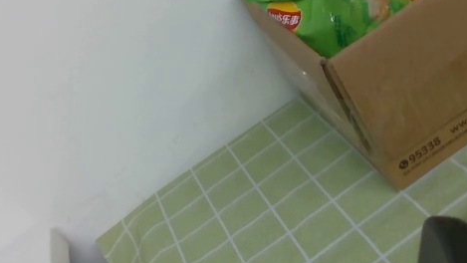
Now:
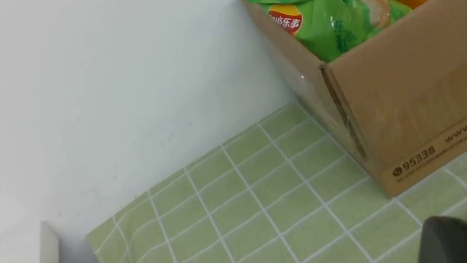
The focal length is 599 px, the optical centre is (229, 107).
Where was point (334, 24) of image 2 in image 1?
[333, 19]
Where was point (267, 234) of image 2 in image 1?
[275, 232]
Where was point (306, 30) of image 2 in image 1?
[305, 26]
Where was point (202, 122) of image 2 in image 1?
[206, 122]
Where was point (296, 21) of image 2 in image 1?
[295, 18]
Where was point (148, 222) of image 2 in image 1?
[157, 225]
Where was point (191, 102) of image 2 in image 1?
[195, 102]
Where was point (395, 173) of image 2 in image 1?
[402, 166]
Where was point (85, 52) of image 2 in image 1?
[86, 57]
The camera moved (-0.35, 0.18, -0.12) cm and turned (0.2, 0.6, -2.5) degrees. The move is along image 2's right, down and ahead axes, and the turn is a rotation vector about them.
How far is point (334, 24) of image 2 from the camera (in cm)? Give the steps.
Same point in image 1: (333, 19)
Lens distortion: small
Corrected for the turn = (333, 19) rotated by (-0.2, -0.6, 2.5) degrees = (330, 26)
Shift in x = 330 - 334 = -4 px, too small to triangulate
Estimated depth ≈ 46.7 cm
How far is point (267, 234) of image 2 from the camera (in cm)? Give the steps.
Same point in image 1: (275, 232)
Lens distortion: small
Corrected for the turn = (275, 232) rotated by (-0.2, -0.6, 2.5) degrees = (263, 236)
Shift in x = 263 - 267 = -4 px, too small to triangulate
Estimated depth ≈ 55.7 cm
